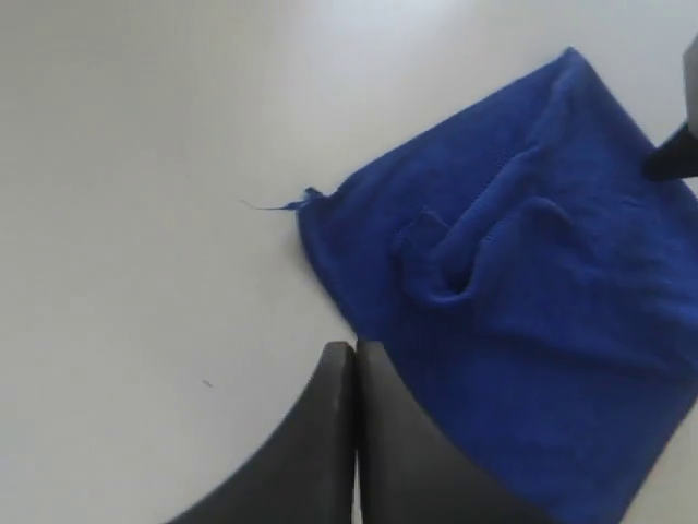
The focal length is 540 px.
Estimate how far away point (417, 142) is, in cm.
39.0
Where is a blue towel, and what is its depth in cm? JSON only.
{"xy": [515, 262], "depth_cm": 36.8}
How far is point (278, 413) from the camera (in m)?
0.292
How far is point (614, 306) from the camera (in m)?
0.389
